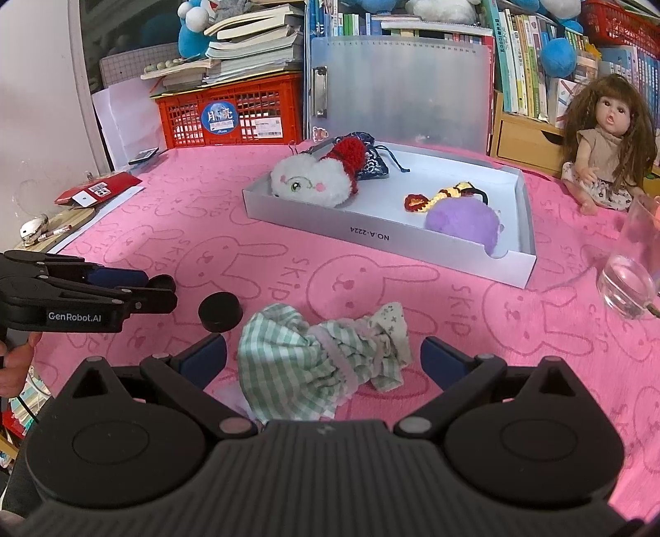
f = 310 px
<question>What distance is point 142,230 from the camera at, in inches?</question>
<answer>Estimated at 13.3 in.</answer>
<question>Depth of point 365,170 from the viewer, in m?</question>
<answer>0.384 m or so.</answer>
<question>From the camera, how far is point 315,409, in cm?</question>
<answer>Roughly 12.8 cm from the viewpoint.</answer>
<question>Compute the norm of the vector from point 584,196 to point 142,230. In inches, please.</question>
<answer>~24.0 in</answer>
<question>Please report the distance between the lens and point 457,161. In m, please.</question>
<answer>Depth: 0.389 m.</answer>
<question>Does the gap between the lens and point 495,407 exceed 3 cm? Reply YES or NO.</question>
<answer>YES</answer>
